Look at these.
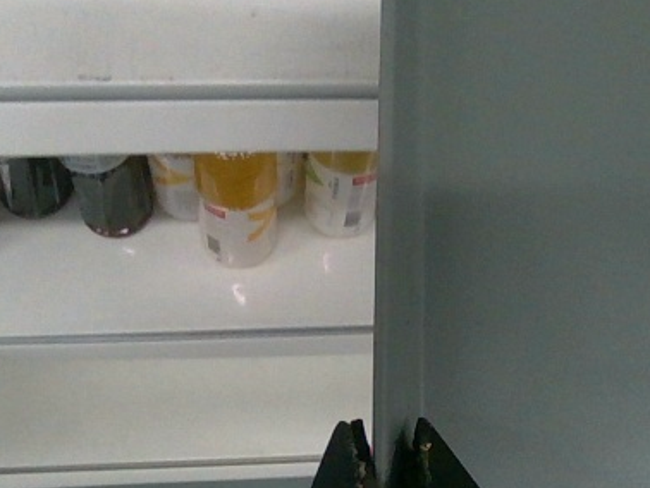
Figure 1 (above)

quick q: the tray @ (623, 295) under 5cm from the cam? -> no
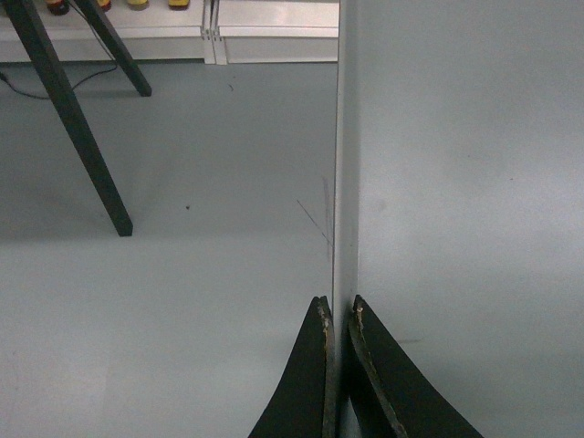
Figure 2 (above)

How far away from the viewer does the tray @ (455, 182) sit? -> 11.8cm
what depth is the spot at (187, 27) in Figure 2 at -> 120.6cm
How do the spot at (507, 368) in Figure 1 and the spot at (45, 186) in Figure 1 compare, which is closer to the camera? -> the spot at (507, 368) in Figure 1
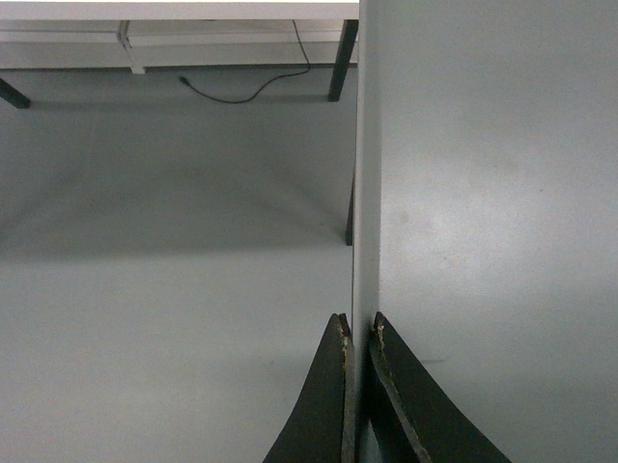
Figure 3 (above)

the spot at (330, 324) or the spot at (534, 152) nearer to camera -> the spot at (330, 324)
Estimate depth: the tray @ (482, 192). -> 11.8cm
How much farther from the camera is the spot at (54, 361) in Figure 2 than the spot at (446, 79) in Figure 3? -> 76.2cm
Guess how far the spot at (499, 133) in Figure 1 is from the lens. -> 12.0cm
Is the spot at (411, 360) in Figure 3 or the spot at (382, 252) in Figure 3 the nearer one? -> the spot at (411, 360) in Figure 3
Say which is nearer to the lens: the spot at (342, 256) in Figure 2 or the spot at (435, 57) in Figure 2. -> the spot at (342, 256) in Figure 2
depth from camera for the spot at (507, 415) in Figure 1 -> 10.7cm
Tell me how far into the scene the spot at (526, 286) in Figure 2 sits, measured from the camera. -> 11.1cm
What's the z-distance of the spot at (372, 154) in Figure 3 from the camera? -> 11.7cm
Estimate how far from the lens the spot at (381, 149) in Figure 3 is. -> 12.1cm
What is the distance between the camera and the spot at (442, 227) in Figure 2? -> 11.3cm
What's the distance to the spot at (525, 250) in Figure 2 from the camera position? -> 11.5cm
